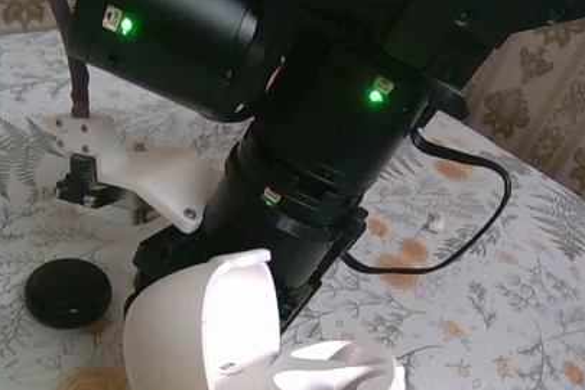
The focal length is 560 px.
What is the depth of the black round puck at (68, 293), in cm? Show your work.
True size ≈ 4.8 cm
Endpoints: (25, 293), (111, 293)
Size in the image = 111 - 25 = 86 px
Distance = focal length × true size / size in the image = 560 × 4.8 / 86 = 31.3 cm
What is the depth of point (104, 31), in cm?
17.5
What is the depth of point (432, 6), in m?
0.160
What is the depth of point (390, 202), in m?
0.551
